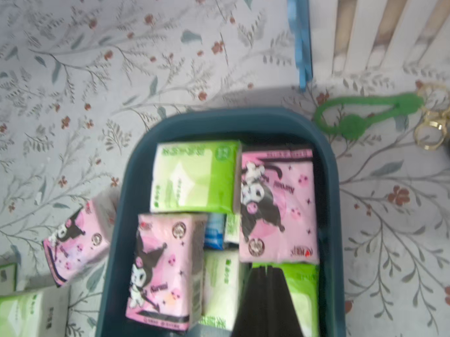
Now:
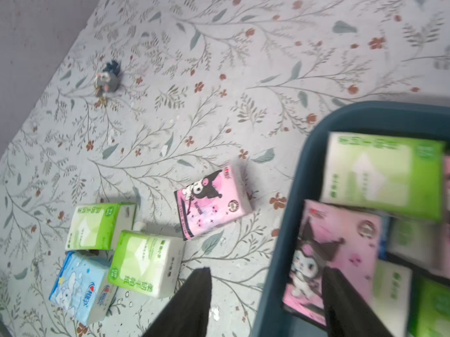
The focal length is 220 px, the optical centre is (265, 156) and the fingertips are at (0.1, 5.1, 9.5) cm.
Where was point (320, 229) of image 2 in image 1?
[147, 240]
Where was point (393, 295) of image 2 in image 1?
[225, 280]
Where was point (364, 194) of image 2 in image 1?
[178, 200]
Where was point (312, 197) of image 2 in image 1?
[144, 210]
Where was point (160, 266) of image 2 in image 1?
[35, 322]
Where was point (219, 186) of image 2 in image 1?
[82, 224]
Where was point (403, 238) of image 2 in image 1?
[230, 228]
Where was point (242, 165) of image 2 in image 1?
[114, 193]
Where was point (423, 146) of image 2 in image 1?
[221, 148]
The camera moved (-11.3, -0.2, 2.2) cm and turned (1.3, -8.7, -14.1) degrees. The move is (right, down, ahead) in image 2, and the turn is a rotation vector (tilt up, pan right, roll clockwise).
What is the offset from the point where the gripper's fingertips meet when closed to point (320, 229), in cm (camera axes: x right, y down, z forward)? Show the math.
Same point in image 1: (147, 240)
Lens distortion: small
Corrected for the turn = (147, 240) rotated by (-1.3, 8.7, 14.1) degrees = (170, 214)
Shift in x = 170 - 320 = -150 px
Pixels from centre = 170 - 265 = -95 px
Depth = (focal length * move right - pixels from centre * move ahead) / shift = (220 * (-11.3) - (-95) * 2.2) / (-150) = (-2486 - (-209)) / (-150) = -2277 / (-150) = 15.2 cm
Right of the camera: about 3.8 cm
Down from the camera: about 4.7 cm
From the fingertips = (right, down, depth) - fingertips = (3.8, 4.7, 15.2) - (0.1, 5.1, 9.5) = (3.7, -0.4, 5.7) cm
Would closing now pinch that exact spot? no
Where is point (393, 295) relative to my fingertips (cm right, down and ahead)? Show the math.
Same point in image 1: (225, 280)
Lens distortion: small
Corrected for the turn = (225, 280) rotated by (-1.3, 8.7, 14.1) degrees = (229, 274)
Shift in x = 229 - 393 = -164 px
Pixels from centre = 229 - 265 = -36 px
Depth = (focal length * move right - pixels from centre * move ahead) / shift = (220 * (-11.3) - (-36) * 2.2) / (-164) = (-2486 - (-79.2)) / (-164) = -2406.8 / (-164) = 14.7 cm
Right of the camera: about 8.6 cm
Down from the camera: about 8.7 cm
From the fingertips = (right, down, depth) - fingertips = (8.6, 8.7, 14.7) - (0.1, 5.1, 9.5) = (8.5, 3.6, 5.2) cm
Would closing now pinch that exact spot? no
